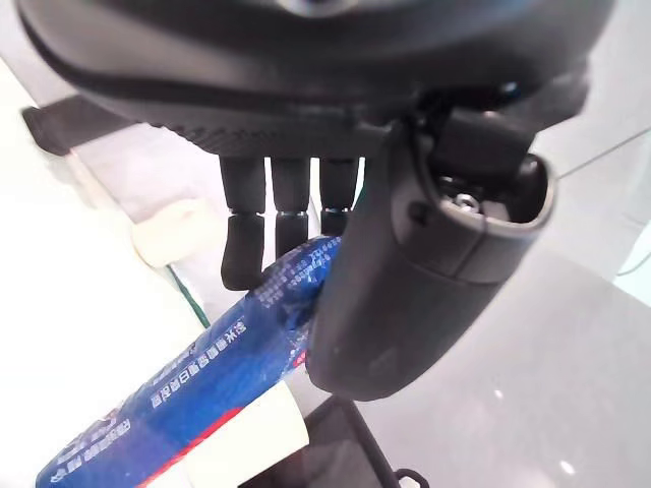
Prompt: Depth estimate for point 191,160, please. A rough figure will do.
Response: around 20 inches

Prompt: Can you tell if point 593,353 is more than 30 inches away from the camera?
Response: yes

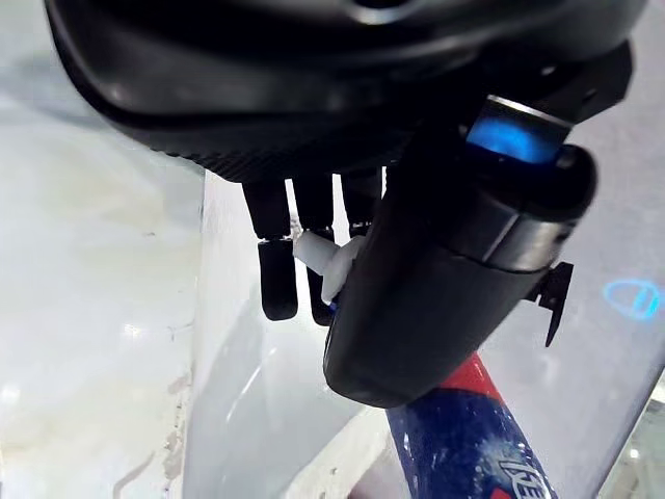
Prompt: Depth estimate for point 504,482, please. A rough figure will do.
Response: around 3 inches

Prompt: Can you tell if point 173,219 is more than 3 inches away from the camera?
Response: yes

